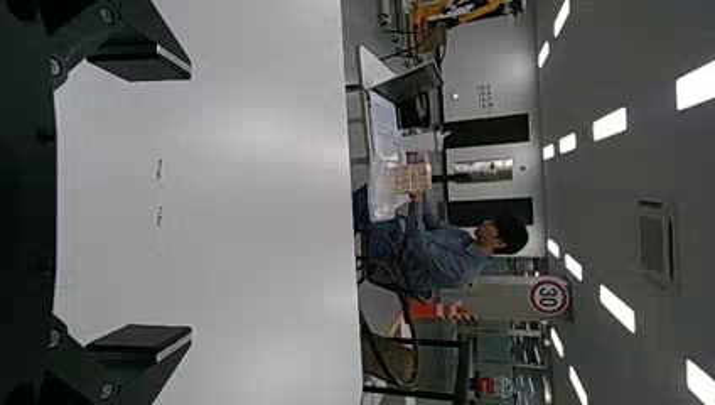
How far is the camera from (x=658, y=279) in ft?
11.552

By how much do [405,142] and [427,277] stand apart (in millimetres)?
740

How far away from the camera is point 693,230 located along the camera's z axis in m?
2.981

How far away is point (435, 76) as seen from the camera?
1331 mm

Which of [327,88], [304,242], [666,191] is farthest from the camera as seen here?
[666,191]

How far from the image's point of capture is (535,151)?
26.262 feet

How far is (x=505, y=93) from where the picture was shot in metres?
8.108

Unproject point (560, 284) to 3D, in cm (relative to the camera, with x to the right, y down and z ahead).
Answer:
(240.1, 101.8, 442.9)

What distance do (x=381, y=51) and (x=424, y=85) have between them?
322.2 centimetres

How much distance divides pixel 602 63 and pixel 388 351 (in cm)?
516.4

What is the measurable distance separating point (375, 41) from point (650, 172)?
3.197m

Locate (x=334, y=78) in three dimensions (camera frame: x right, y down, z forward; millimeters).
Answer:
(-54, -233, 697)

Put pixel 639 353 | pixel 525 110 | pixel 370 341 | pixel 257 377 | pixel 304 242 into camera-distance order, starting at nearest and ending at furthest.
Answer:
pixel 257 377
pixel 304 242
pixel 370 341
pixel 639 353
pixel 525 110

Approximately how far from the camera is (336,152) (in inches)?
26.86

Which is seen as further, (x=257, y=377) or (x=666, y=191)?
(x=666, y=191)

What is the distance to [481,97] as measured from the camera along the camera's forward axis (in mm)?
8221

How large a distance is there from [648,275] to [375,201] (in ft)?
12.774

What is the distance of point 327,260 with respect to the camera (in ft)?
2.036

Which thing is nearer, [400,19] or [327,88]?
[327,88]

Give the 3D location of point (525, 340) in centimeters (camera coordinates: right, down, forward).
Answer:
(418.4, 360.0, 940.3)

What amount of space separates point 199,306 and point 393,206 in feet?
3.541

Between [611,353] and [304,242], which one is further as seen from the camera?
[611,353]

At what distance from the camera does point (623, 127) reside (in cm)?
429.6
